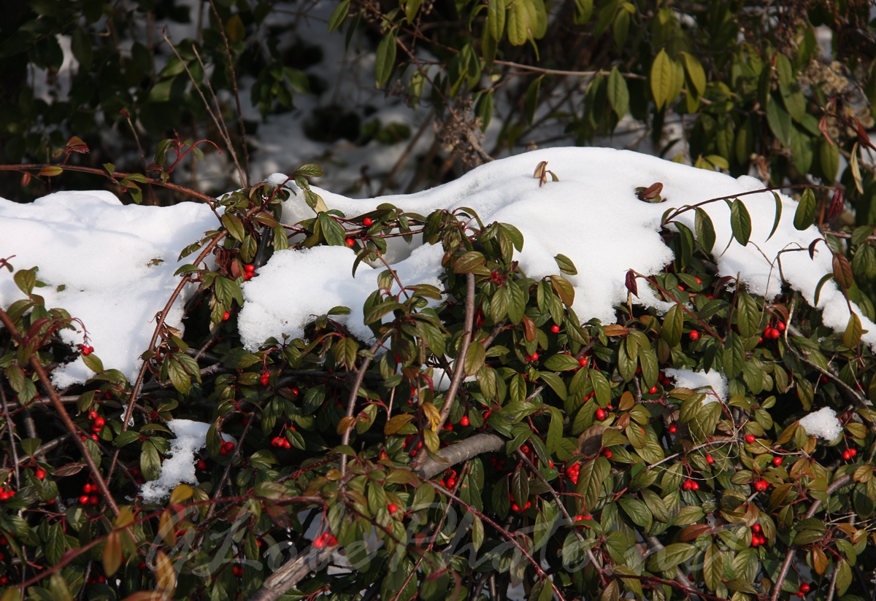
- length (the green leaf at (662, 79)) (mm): 57
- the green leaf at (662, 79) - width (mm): 24
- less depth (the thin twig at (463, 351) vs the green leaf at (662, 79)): thin twig
